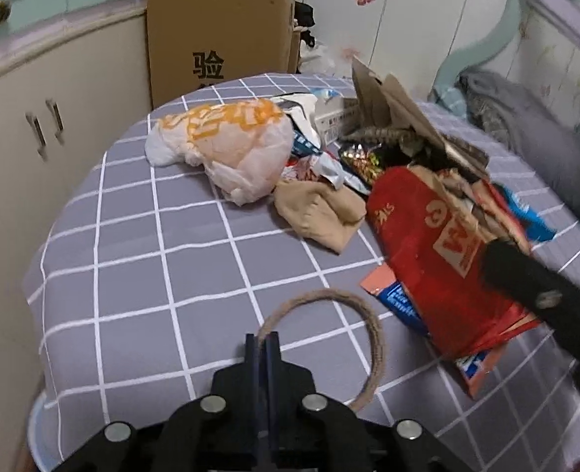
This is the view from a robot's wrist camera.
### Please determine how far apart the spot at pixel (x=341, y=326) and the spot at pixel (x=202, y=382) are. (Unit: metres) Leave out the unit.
0.070

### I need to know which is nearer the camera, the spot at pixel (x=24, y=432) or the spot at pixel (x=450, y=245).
spot at pixel (x=450, y=245)

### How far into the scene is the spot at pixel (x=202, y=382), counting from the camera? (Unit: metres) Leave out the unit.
0.112

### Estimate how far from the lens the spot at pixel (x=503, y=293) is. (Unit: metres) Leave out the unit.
0.093

